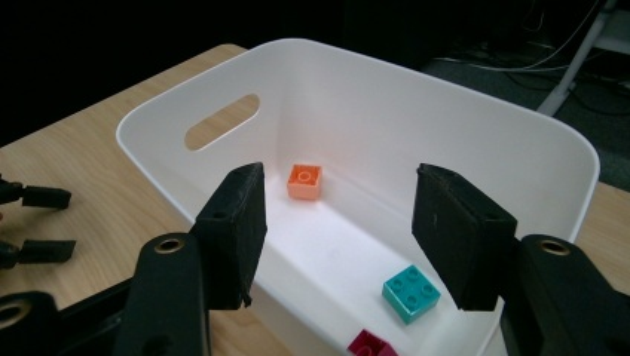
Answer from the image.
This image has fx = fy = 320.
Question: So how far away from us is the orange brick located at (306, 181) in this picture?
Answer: 333 mm

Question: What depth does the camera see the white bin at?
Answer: 206 mm

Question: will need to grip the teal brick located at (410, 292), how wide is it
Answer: 34 mm

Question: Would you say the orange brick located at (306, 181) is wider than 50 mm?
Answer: no

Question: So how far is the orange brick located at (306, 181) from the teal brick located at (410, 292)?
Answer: 145 mm

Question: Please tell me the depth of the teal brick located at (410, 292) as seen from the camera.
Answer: 248 mm

